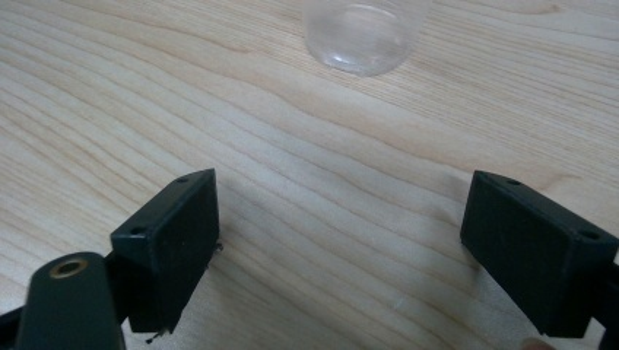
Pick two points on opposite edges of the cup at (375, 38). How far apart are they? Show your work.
Actual size ~ 5.1 cm
Edges: (304, 38), (415, 38)
Apparent size = 415 - 304 = 111 px
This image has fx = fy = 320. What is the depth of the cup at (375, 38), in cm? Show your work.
Depth = focal length * actual size / apparent size = 320 * 5.1 / 111 = 14.7 cm
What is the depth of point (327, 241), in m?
0.102
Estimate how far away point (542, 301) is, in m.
0.066
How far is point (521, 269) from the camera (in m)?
0.071
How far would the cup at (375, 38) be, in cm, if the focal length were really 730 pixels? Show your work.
Depth = focal length * actual size / apparent size = 730 * 5.1 / 111 = 33.5 cm
